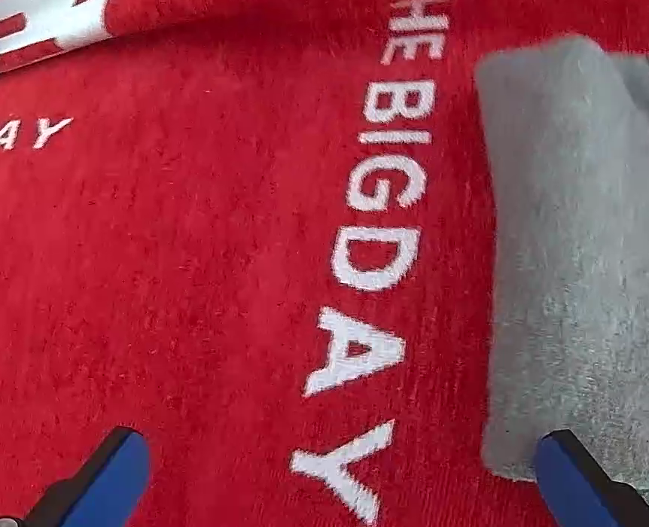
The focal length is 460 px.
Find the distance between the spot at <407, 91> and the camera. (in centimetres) 21.3
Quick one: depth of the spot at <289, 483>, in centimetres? 14.1
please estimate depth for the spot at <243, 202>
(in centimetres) 21.0
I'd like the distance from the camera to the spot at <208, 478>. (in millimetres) 148
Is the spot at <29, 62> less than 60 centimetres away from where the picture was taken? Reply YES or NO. YES
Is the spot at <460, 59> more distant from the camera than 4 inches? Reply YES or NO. YES
